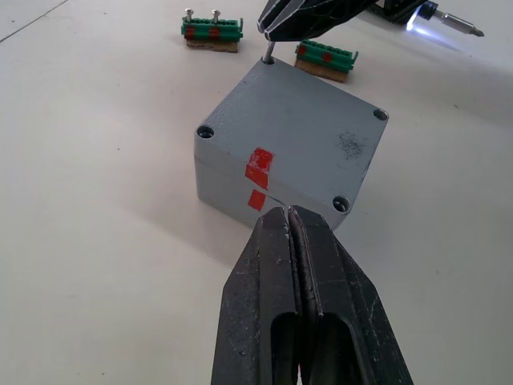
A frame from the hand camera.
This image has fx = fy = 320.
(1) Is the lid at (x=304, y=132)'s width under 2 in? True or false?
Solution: false
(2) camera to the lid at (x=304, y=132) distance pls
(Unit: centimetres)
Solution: approx. 15.2 cm
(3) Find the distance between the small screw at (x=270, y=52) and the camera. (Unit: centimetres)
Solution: approx. 17.1 cm
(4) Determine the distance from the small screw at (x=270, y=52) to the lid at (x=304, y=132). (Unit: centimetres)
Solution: approx. 5.4 cm
